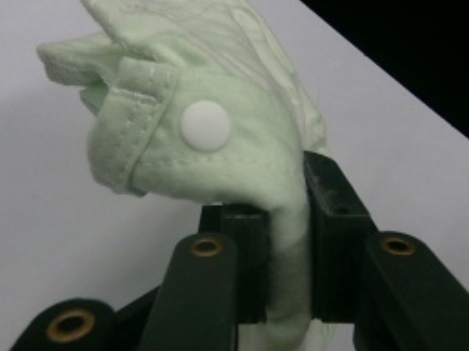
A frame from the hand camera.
Determine the physical width of the white snap button.
1.1 centimetres
Tell me the distance from the viewpoint to the white snap button.
(A) 54.3 centimetres (B) 8.0 centimetres (C) 28.7 centimetres (D) 15.2 centimetres
(B)
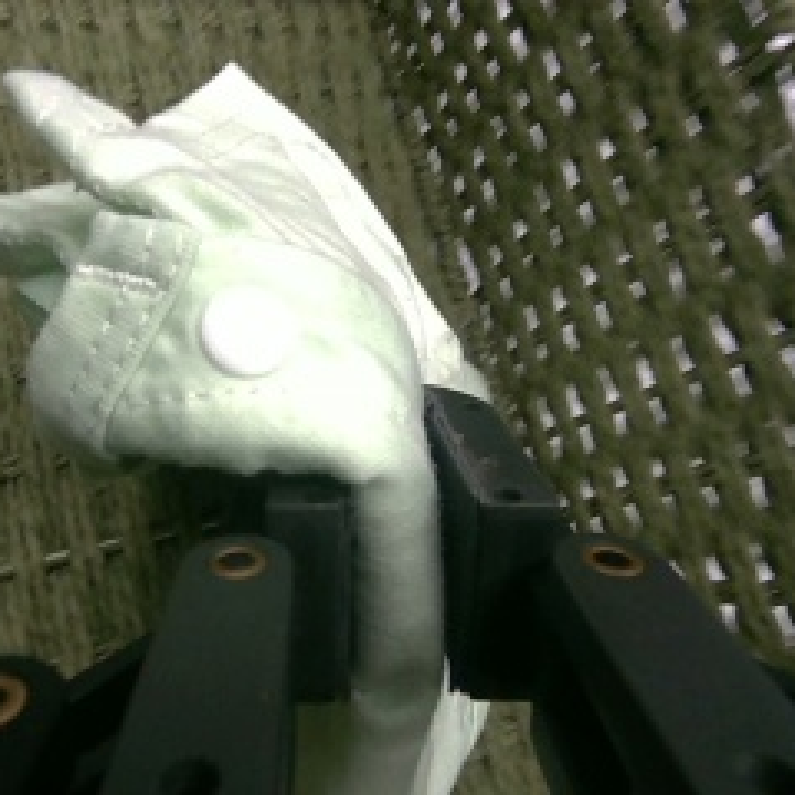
Tell me the distance from the viewpoint to the white snap button.
(A) 15.1 centimetres (B) 8.3 centimetres
(B)
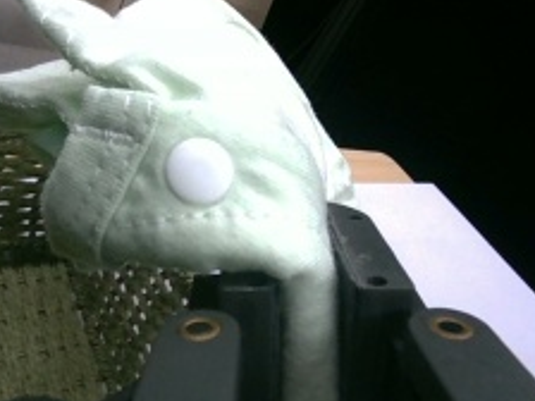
Tell me the distance from the viewpoint to the white snap button.
(A) 8.2 centimetres (B) 4.4 centimetres
(A)
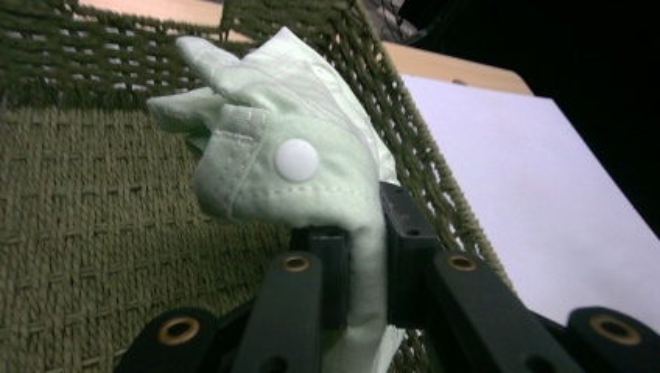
Tell me the distance from the viewpoint to the basket.
(A) 28.4 centimetres (B) 19.7 centimetres
(B)
